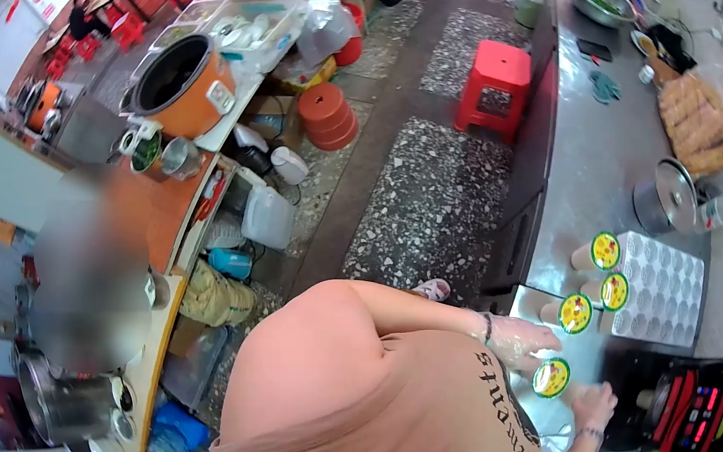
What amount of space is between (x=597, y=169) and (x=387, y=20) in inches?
77.01

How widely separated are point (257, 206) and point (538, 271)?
112.3cm

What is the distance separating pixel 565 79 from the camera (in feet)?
2.40

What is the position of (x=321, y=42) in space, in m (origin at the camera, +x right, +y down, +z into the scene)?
(-0.178, -0.769, 1.095)

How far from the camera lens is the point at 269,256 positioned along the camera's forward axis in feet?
5.26

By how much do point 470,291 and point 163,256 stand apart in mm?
1289

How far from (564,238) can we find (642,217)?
0.948 feet

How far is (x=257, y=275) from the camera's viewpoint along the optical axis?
62.58 inches

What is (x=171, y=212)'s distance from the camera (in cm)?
90.0

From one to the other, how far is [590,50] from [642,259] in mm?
813

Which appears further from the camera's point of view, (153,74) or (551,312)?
(153,74)

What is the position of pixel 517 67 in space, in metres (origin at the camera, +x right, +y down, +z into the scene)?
(0.762, -0.769, 1.184)

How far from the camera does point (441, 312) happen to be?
36.0cm

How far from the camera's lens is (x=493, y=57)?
1158mm

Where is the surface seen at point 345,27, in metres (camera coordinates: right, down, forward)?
(-0.080, -0.863, 1.113)

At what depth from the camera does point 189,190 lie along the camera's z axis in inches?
36.23

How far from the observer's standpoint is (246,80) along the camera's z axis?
0.95m

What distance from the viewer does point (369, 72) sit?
1786 mm

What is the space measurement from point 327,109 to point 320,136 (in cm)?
17.7
